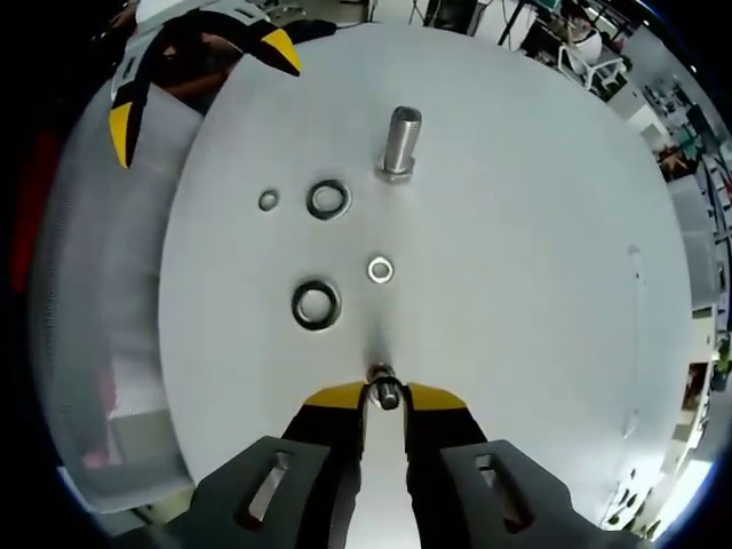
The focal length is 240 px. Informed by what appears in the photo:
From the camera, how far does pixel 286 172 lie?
0.596 ft

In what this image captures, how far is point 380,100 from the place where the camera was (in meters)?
0.20

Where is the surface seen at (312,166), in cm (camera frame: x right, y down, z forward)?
(-5.3, -9.5, 18.4)

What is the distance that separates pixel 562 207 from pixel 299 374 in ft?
0.96

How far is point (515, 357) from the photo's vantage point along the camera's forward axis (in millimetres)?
165

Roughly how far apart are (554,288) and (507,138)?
0.17 m

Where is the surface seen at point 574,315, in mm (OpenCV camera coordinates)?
(192, 35, 175)

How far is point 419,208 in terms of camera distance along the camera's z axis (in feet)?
0.59

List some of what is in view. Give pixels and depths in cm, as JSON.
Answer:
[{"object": "small bolt", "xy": [388, 390], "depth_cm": 11.6}]

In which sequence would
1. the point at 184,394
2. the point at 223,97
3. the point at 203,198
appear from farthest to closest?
1. the point at 223,97
2. the point at 203,198
3. the point at 184,394

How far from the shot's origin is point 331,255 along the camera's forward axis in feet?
0.56

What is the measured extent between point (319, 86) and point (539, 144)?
0.27 m

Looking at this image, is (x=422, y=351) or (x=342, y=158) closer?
(x=422, y=351)

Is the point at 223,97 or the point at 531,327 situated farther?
the point at 223,97

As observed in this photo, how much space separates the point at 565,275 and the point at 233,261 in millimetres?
293

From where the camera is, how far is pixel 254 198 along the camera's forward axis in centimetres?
17.6

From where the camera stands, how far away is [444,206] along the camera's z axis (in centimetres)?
18.3

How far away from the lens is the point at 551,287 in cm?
17.7
